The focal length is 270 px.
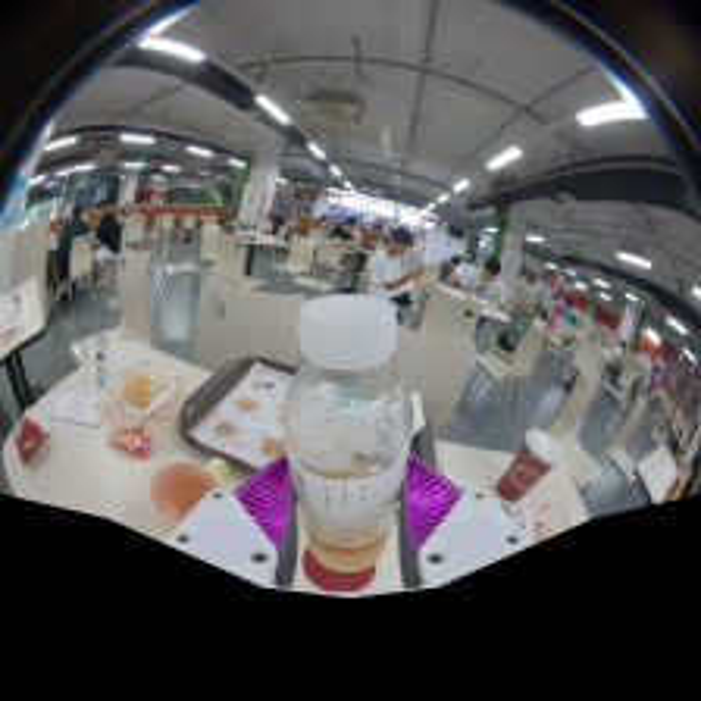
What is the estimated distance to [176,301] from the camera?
2.883 m

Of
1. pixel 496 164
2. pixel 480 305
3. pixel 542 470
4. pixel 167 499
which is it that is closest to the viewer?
pixel 167 499

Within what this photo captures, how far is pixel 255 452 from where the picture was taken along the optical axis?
15.01 inches

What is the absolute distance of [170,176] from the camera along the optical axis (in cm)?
530.2

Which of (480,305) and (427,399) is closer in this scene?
(427,399)

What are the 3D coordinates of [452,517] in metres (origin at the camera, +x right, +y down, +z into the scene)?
(0.037, 0.061, 0.080)

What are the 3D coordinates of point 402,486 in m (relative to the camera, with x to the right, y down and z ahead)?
(0.023, 0.062, 0.112)

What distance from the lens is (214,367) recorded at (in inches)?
30.85

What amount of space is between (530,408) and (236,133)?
25.196ft

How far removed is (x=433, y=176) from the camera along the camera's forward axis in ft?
20.029

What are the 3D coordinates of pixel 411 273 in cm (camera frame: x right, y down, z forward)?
(55.0, -68.7, 238.1)

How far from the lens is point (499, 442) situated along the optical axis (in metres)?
1.926

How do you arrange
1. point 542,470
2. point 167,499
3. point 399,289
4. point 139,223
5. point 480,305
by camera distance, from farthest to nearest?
1. point 139,223
2. point 399,289
3. point 480,305
4. point 542,470
5. point 167,499

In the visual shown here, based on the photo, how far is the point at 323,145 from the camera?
5.290 m

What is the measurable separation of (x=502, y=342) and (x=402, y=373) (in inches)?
82.48

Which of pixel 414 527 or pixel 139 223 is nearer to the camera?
pixel 414 527

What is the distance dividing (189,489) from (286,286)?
13.294 feet

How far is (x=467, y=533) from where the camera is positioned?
7.0 cm

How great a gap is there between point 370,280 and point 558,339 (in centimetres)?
374.8

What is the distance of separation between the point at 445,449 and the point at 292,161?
8.015 metres

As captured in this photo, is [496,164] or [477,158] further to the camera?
[477,158]

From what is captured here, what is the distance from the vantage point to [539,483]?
1.416 feet

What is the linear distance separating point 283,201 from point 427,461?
26.398 feet
